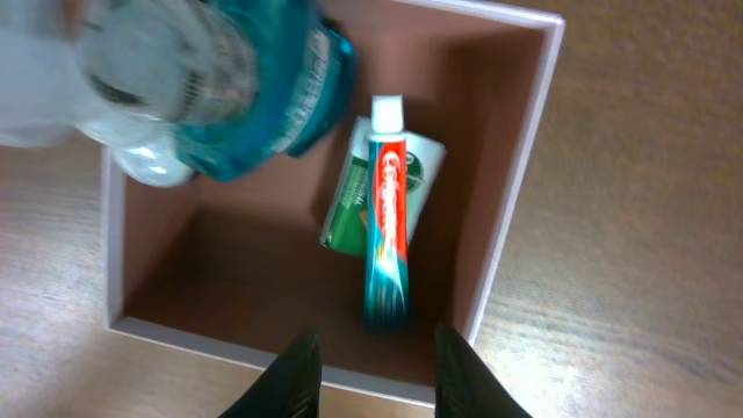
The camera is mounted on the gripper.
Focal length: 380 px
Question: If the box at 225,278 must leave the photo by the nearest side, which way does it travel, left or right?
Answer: Left

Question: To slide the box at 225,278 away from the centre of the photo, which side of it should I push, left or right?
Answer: Right

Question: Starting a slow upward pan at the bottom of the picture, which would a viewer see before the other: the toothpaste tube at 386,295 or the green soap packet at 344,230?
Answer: The toothpaste tube

